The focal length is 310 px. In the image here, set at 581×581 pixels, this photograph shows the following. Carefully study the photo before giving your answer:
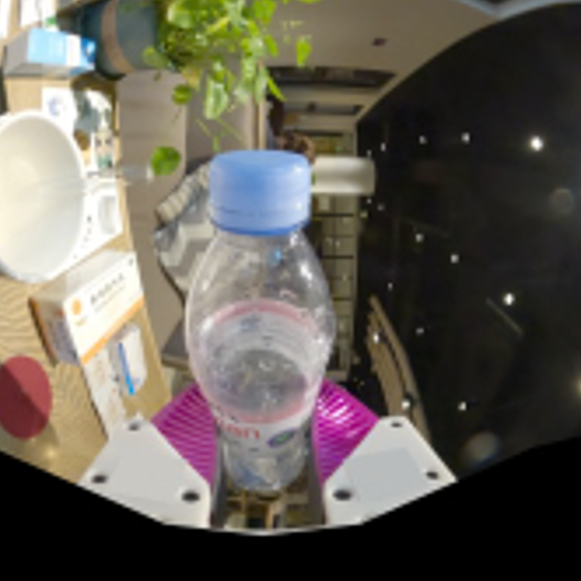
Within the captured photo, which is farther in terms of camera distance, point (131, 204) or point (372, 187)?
point (372, 187)

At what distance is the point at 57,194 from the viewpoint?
0.13 metres

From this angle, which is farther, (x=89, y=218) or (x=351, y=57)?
(x=351, y=57)

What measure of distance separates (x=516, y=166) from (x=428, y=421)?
3327 millimetres

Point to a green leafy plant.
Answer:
(232,15)

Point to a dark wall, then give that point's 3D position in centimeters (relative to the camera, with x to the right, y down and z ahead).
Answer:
(502, 218), at (177.6, -52.7, 202.1)

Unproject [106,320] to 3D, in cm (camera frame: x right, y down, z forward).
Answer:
(-20.1, 3.8, 29.4)

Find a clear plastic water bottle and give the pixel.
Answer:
(260, 316)

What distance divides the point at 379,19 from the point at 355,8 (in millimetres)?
248

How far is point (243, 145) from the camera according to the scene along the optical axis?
3.891 feet

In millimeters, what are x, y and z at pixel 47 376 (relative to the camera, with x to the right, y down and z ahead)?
(-253, 102, 238)

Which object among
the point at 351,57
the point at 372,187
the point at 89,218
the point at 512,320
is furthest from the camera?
the point at 372,187

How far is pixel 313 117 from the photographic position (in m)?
5.38

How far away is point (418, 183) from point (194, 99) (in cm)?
319.7

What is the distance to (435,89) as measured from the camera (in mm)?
2356

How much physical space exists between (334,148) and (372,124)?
57.41 inches

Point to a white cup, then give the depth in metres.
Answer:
(19,194), 0.108 metres

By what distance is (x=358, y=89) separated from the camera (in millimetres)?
3695

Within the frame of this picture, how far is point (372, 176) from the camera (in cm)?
489.1

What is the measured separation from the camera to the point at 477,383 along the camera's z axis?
8.348 feet

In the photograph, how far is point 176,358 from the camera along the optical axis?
1067 millimetres
